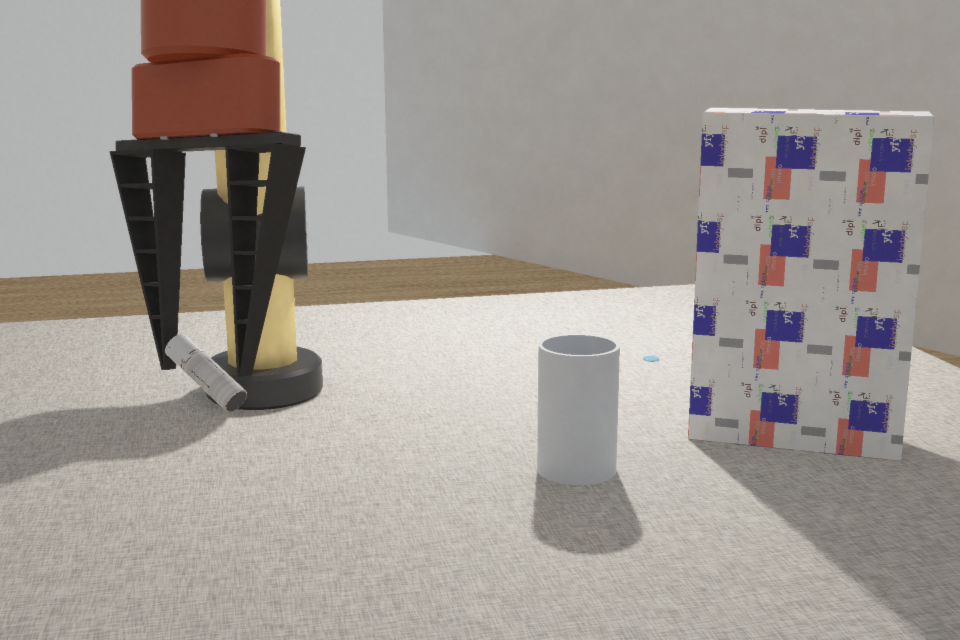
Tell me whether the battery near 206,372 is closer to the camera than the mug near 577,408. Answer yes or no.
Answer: yes
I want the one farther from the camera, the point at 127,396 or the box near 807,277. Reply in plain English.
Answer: The point at 127,396 sits farther back.
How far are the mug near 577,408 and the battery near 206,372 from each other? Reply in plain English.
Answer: Just about 39.4 centimetres.
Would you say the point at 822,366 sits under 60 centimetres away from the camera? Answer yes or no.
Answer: no
